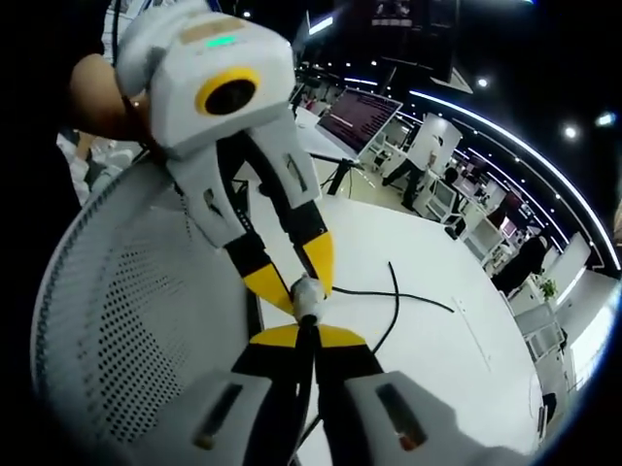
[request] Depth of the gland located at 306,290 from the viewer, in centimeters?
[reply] Around 12.6 centimeters
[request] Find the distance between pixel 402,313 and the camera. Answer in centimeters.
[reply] Around 39.8 centimeters
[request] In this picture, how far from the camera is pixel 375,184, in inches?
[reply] Around 156.6 inches
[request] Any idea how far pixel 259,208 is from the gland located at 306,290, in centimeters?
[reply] Around 39.6 centimeters
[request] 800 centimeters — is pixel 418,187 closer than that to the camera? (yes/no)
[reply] Yes
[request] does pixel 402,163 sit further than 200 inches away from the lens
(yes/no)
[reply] No
